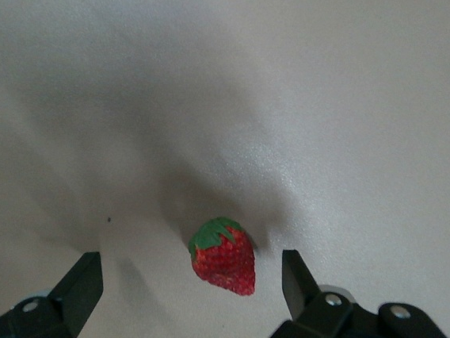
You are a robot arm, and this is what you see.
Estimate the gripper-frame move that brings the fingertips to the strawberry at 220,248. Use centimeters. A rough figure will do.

1 centimetre right; 2 centimetres up; 2 centimetres back

